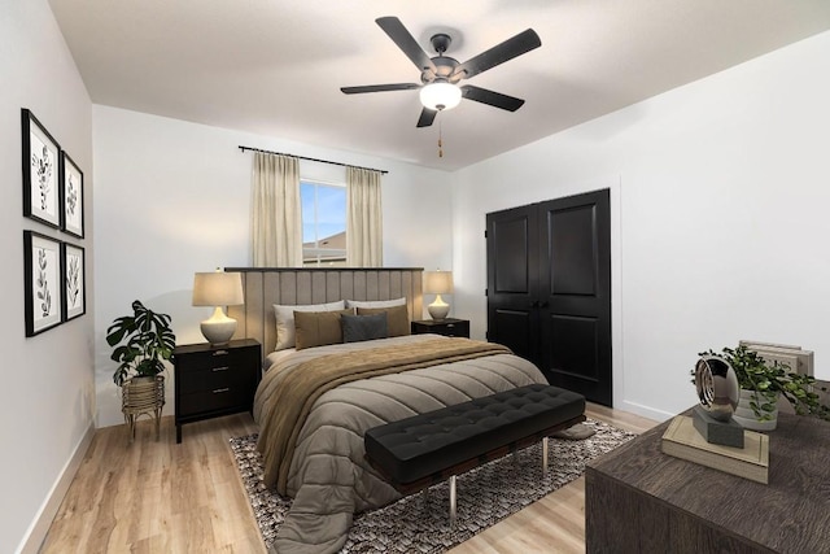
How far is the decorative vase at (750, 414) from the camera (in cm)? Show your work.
Endpoints: (735, 412), (777, 423)
True size ≈ 16.0 cm
Size in pixels = √((777 − 735)² + (423 − 412)²) = 43 px
Focal length ≈ 370 px
Distance = focal length × true size / size in pixels = 370 × 16.0 / 43 = 137.7 cm
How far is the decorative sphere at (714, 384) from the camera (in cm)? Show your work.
Endpoints: (711, 355), (723, 421)
True size ≈ 21.1 cm
Size in pixels = √((723 − 711)² + (421 − 355)²) = 67 px
Distance = focal length × true size / size in pixels = 370 × 21.1 / 67 = 116.5 cm
